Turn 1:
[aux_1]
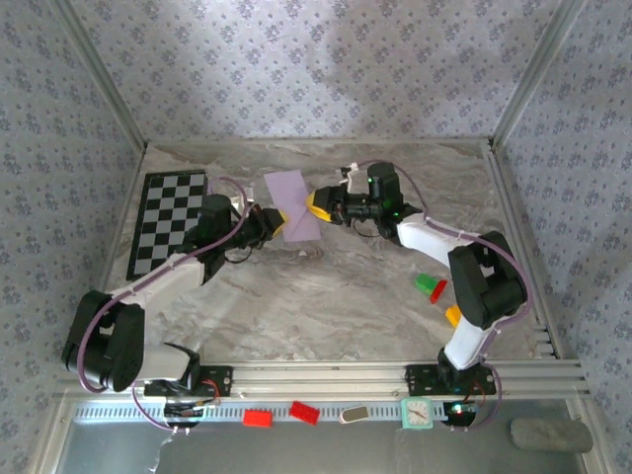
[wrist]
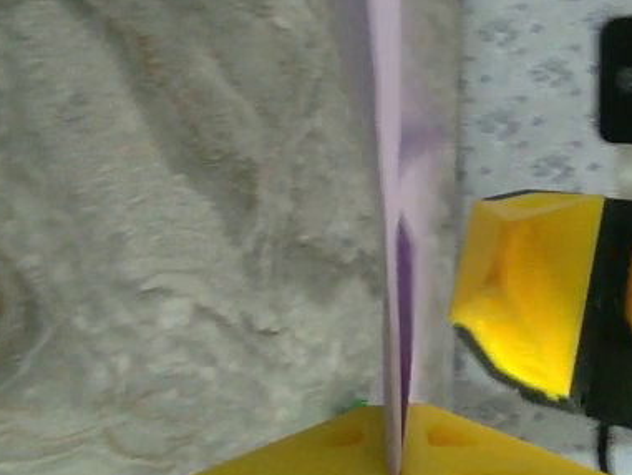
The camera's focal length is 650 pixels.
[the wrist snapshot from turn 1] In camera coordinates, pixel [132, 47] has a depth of 11.5 in.
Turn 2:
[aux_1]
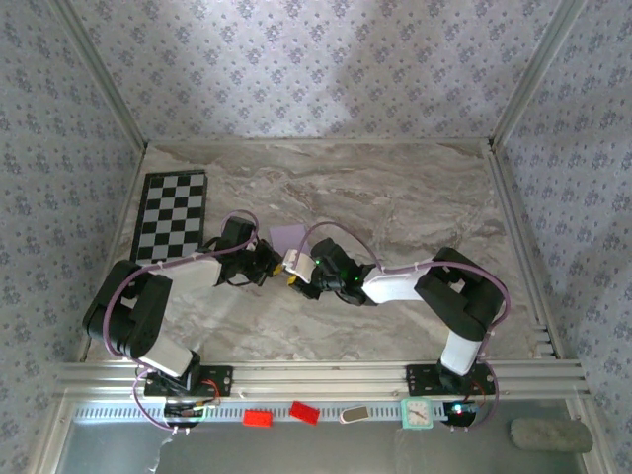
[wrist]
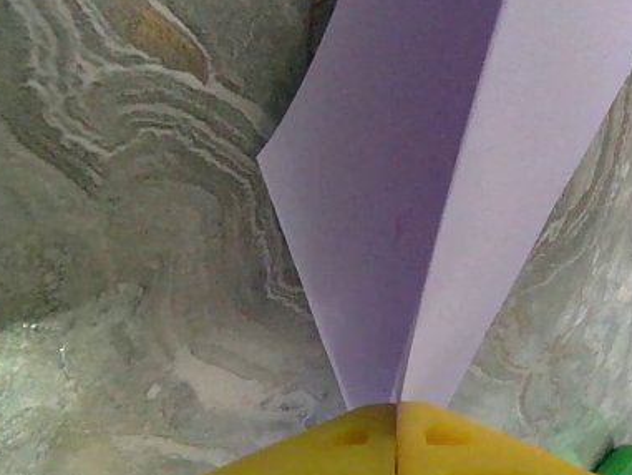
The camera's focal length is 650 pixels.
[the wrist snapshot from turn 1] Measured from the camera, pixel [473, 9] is 30.6 in away.
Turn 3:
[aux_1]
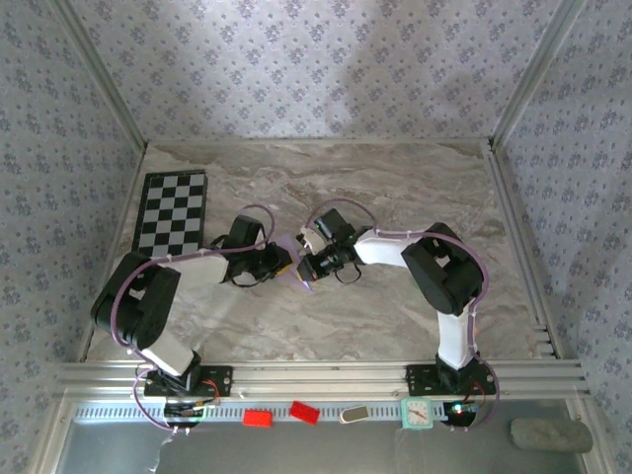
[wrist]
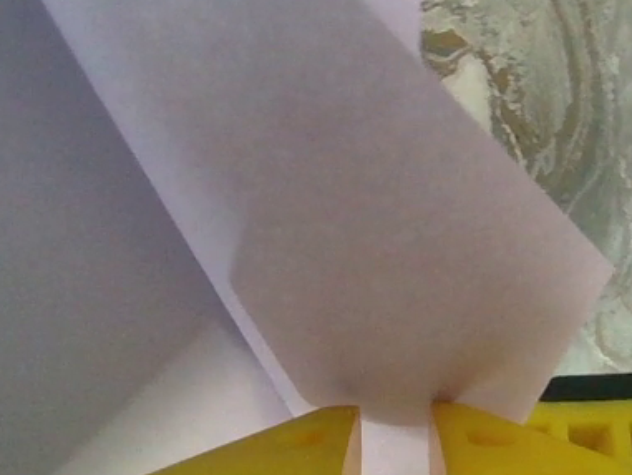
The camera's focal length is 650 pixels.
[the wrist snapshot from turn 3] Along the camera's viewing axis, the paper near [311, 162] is 3.6 in out.
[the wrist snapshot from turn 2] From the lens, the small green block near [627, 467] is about 15.4 in away.
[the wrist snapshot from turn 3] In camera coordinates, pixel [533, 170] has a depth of 5.7 in.
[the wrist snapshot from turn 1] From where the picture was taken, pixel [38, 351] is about 10.1 in away.
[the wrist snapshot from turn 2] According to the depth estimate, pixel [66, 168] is 3.0 in from the camera.
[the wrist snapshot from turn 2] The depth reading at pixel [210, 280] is 4.0 in.
